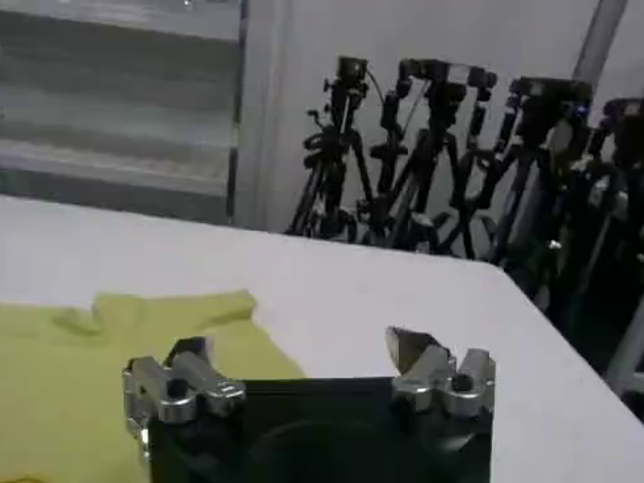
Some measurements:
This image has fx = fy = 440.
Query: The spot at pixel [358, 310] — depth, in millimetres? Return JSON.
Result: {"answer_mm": 470}
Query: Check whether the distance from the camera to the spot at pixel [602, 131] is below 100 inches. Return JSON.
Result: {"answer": true}
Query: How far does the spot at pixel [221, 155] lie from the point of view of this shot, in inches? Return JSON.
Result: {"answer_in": 52.2}
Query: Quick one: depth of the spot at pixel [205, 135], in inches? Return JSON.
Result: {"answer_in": 55.4}
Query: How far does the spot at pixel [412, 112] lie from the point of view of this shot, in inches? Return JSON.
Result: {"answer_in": 58.9}
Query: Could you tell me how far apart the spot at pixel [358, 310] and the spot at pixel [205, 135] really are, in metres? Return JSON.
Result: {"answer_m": 1.110}
